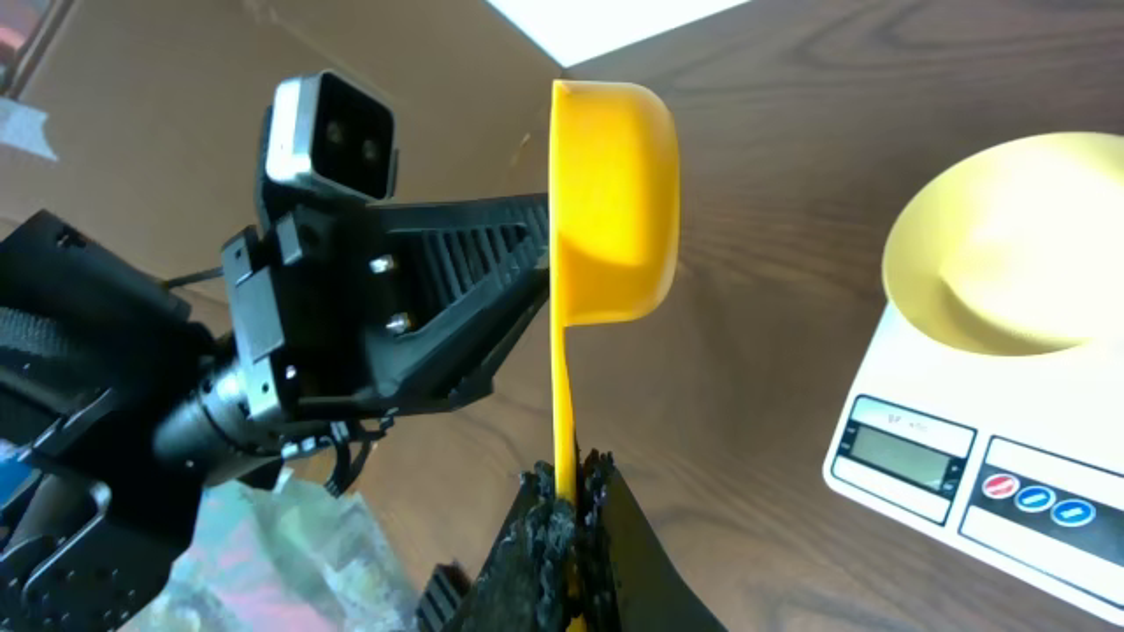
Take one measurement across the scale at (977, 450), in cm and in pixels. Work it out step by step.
Real size ~ 20.6 cm
Edges: (973, 157), (973, 555)
Size in the image = 555 - 157 = 398 px
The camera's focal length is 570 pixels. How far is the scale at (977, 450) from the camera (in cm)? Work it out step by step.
Distance from the camera = focal length * real size / size in the image = 570 * 20.6 / 398 = 29.5 cm
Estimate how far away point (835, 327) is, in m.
0.410
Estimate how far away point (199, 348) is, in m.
0.224
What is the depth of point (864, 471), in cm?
33.8
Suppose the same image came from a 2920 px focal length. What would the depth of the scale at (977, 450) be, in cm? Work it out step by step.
Distance from the camera = focal length * real size / size in the image = 2920 * 20.6 / 398 = 151.1 cm
